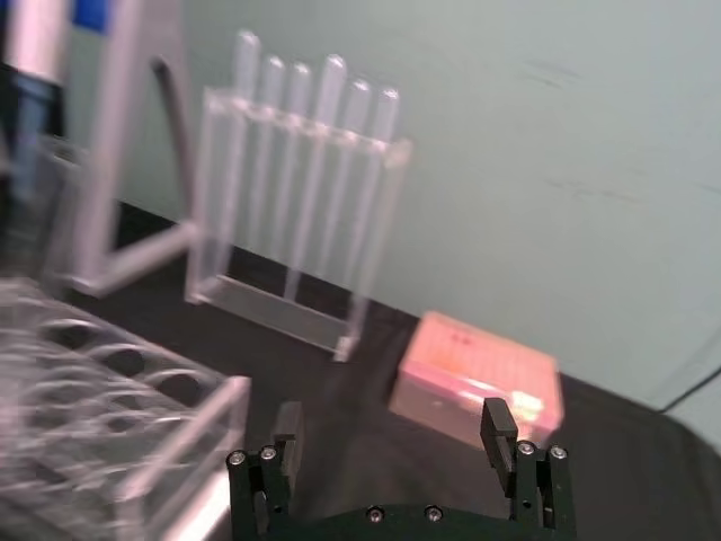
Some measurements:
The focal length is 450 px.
Q: How far does point <415, 424> lie from the point of view of this shot?
A) 7.5 in
B) 4.1 in
C) 13.6 in
A: C
Q: Please identify which of point <233, 134> and point <501, 211> is nearest the camera.
A) point <501, 211>
B) point <233, 134>
A: B
Q: What's the z-distance of point <326, 434> from the camera?
A) 23.8 in
B) 45.4 in
C) 12.5 in
D) 86.7 in
A: C
